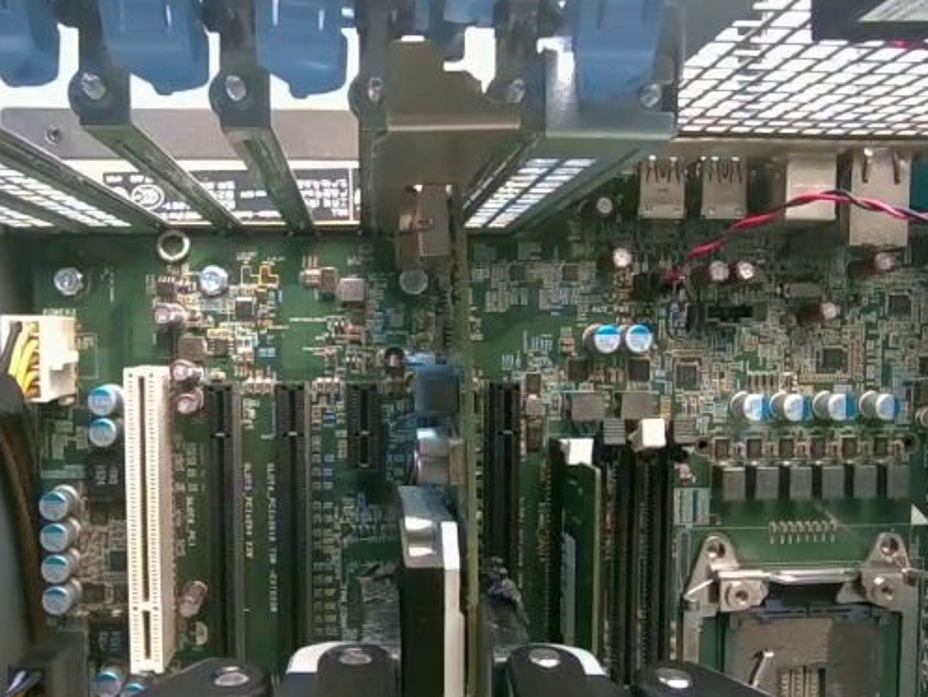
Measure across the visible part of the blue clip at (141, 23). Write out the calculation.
Physical size ~ 1.2 cm
Opposite edges: (104, 29), (198, 15)
Size in pixels = sqrt((198 - 104)**2 + (29 - 15)**2) = 95 px
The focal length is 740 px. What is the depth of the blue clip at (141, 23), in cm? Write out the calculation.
Depth = focal length * physical size / size in pixels = 740 * 1.2 / 95 = 9.3 cm
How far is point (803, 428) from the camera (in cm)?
22.4
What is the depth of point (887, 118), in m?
0.172
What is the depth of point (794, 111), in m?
0.165
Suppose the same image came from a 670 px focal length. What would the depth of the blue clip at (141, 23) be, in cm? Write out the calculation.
Depth = focal length * physical size / size in pixels = 670 * 1.2 / 95 = 8.5 cm
